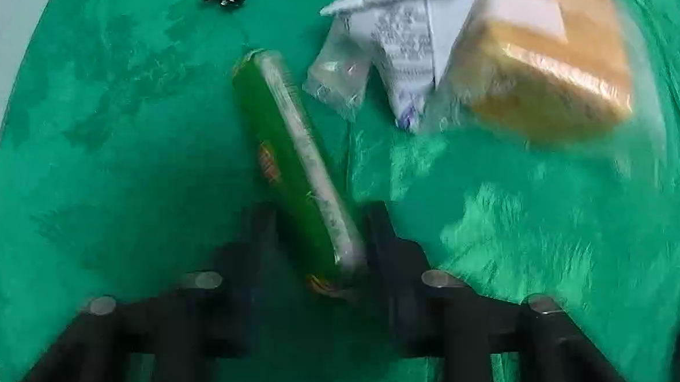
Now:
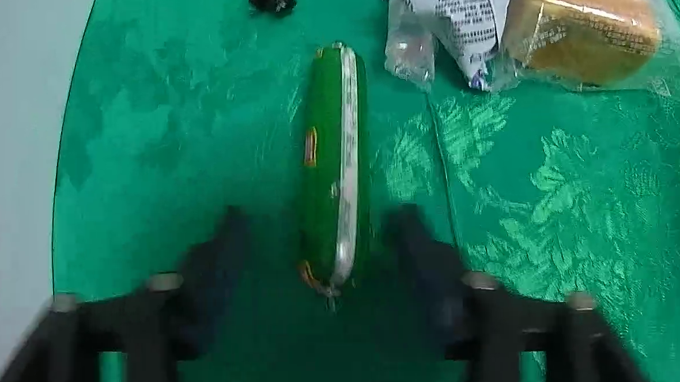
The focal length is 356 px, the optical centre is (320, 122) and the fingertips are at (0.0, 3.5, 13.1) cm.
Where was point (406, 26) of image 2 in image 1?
[347, 45]
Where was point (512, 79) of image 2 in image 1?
[449, 123]
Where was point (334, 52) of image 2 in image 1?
[259, 60]
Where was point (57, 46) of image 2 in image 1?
[20, 6]
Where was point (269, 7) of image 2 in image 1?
out of view
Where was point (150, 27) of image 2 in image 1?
out of view
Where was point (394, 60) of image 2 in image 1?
[316, 81]
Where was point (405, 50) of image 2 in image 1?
[332, 73]
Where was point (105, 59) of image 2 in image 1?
[62, 25]
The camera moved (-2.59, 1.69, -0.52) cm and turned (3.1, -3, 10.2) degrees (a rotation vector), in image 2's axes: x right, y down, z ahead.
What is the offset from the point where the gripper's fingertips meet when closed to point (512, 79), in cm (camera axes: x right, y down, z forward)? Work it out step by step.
Same point in image 1: (449, 123)
Lens distortion: too large to triangulate
Depth: about 13.8 cm
Right of the camera: about 8.3 cm
Down from the camera: about -1.9 cm
From the fingertips = (right, down, depth) - fingertips = (8.3, -1.9, 13.8) - (0.0, 3.5, 13.1) = (8.3, -5.4, 0.7) cm
Would closing now pinch that exact spot? no
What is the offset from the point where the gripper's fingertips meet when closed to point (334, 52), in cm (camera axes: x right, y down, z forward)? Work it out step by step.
Same point in image 1: (259, 60)
Lens distortion: small
Corrected for the turn = (259, 60) rotated by (-3.1, 3, -10.2) degrees = (270, 90)
Disparity in x = 270 - 334 = -64 px
Pixels from centre = 270 - 320 = -50 px
Depth = (focal length * move right - pixels from centre * move ahead) / disparity = (356 * (-2.59) - (-50) * (-0.52)) / (-64) = (-922.04 - 26) / (-64) = -948.04 / (-64) = 14.8 cm
Right of the camera = (x - centre x) * depth / focal length = (334 - 320) * 14.8 / 356 = 0.6 cm
Down from the camera = (y - centre y) * depth / focal length = (52 - 122) * 14.8 / 356 = -2.9 cm
From the fingertips = (right, down, depth) - fingertips = (0.6, -2.9, 14.8) - (0.0, 3.5, 13.1) = (0.6, -6.4, 1.7) cm
Would closing now pinch that exact spot? no
